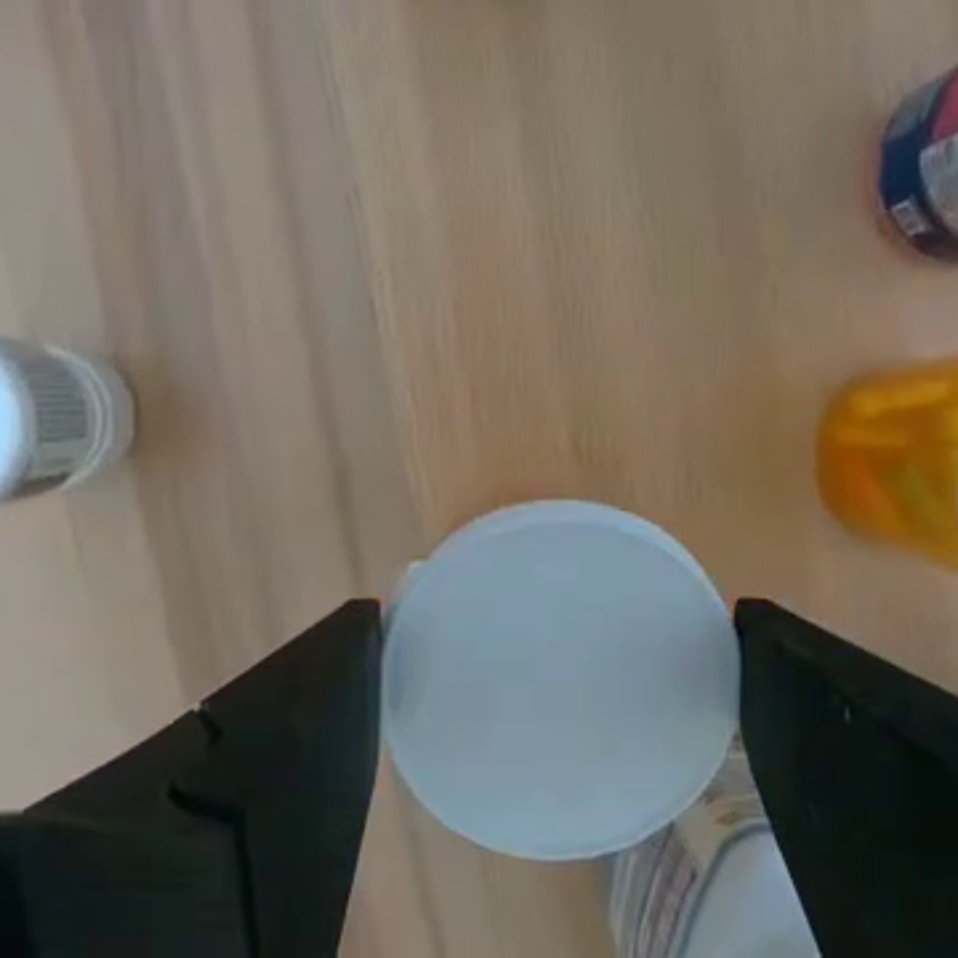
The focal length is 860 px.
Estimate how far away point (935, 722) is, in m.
0.071
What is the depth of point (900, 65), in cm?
17.5
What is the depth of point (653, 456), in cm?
17.9
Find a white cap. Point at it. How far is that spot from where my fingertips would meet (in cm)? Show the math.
Where the fingertips would meet: pixel (570, 630), depth ≈ 10.9 cm
White cap: pixel (560, 693), depth ≈ 10.9 cm
Forward = object depth − fingertip depth = 10.9 − 10.9 = 0.0 cm
Right of the fingertips ≈ -0.1 cm
Down from the fingertips ≈ 0.8 cm
Total distance = √(forward² + right² + down²) = √(0.0² + (-0.1)² + 0.8²) = 0.8 cm
